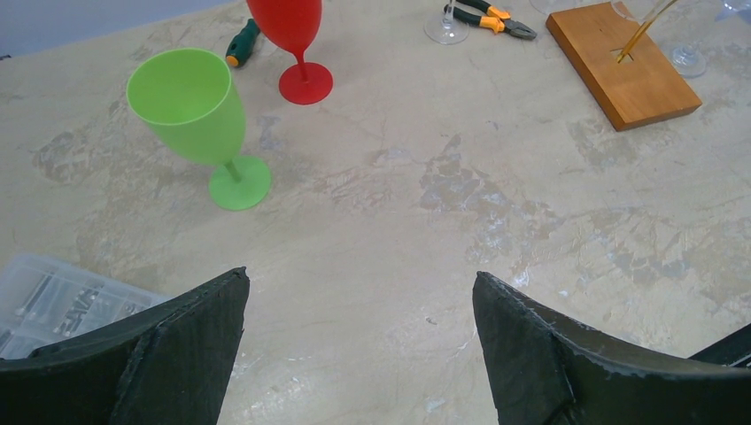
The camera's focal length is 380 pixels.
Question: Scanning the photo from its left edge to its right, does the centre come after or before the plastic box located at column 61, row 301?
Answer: after

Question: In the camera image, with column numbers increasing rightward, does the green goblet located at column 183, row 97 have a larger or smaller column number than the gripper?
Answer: smaller

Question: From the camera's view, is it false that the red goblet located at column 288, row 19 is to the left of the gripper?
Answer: no

